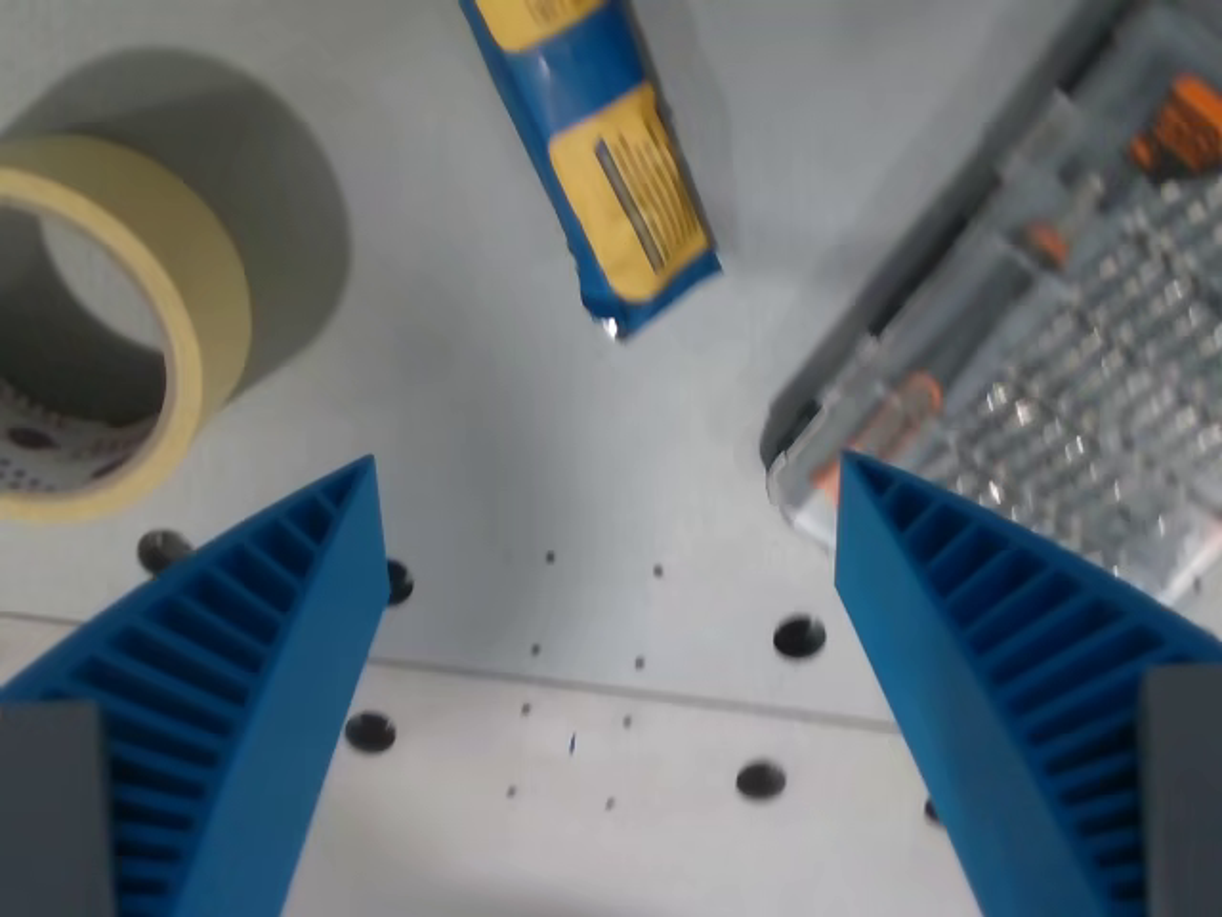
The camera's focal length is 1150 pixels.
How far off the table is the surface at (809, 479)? 0.6 inches
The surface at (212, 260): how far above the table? 0.7 inches
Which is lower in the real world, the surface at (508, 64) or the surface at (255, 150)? the surface at (255, 150)
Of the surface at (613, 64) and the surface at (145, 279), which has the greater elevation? the surface at (145, 279)
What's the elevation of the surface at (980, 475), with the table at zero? 0.7 inches
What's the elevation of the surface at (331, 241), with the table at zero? 0.0 inches
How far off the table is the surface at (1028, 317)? 0.6 inches
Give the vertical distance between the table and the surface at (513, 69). 1.0 inches
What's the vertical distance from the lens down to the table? 13.1 inches
